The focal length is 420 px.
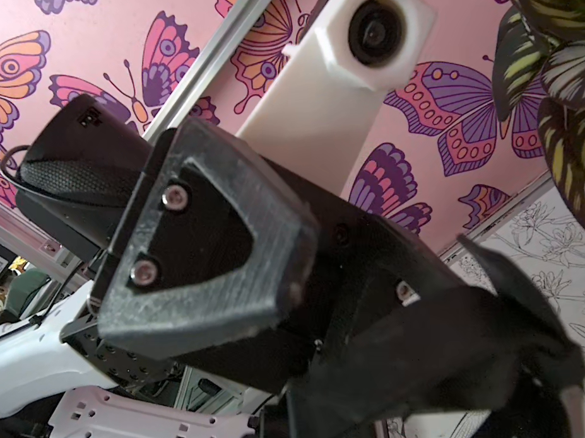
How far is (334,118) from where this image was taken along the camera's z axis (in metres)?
0.163

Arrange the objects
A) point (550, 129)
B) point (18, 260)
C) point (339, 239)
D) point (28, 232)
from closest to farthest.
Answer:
1. point (339, 239)
2. point (550, 129)
3. point (28, 232)
4. point (18, 260)

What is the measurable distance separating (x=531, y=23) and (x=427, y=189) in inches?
14.89

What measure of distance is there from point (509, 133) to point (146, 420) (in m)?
0.532

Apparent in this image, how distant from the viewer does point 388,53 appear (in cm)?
15.5

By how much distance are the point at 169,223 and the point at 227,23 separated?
0.422 meters

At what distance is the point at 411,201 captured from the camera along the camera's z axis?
621 mm

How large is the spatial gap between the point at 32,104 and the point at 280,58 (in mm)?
350

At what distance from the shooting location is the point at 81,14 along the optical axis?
518 millimetres

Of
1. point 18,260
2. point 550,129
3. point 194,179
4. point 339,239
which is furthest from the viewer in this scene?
point 18,260

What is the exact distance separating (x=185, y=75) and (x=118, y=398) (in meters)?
0.346

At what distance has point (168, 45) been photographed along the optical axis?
1.739 ft

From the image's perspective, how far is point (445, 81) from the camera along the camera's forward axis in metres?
0.538

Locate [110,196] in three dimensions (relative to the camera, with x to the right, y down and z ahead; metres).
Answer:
(-0.087, -0.010, 0.199)

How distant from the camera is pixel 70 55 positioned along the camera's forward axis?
0.541 metres

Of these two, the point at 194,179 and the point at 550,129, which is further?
the point at 550,129

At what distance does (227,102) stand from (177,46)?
8.8cm

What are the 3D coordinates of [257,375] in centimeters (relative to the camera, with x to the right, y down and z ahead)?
(-1.2, 5.0, 14.5)

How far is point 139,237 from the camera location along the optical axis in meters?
0.122

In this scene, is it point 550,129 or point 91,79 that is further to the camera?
point 91,79

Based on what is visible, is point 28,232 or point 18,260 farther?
point 18,260

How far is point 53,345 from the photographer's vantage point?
0.292 metres

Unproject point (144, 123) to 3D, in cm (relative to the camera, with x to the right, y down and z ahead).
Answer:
(-20.5, -12.4, 58.0)
